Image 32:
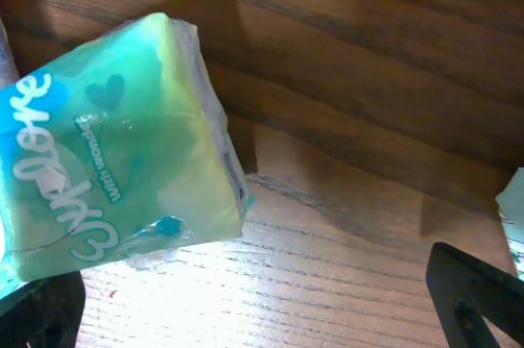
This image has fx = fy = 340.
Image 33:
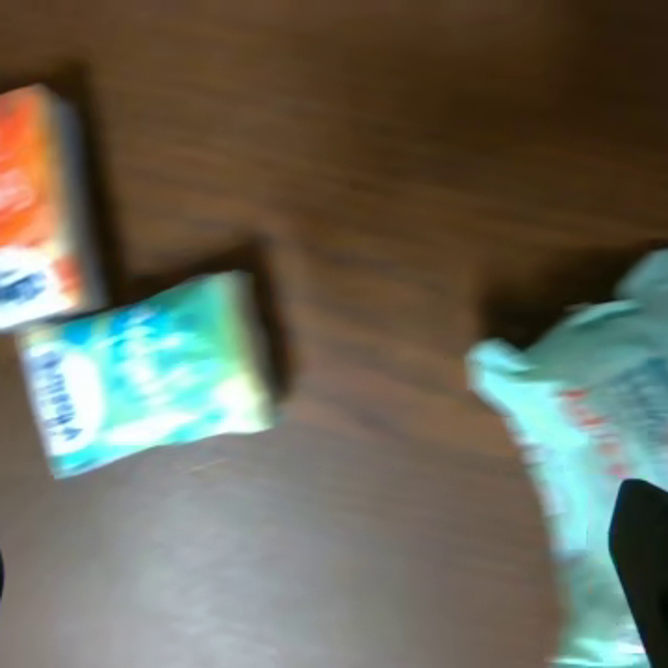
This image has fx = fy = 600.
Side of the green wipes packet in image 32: left.
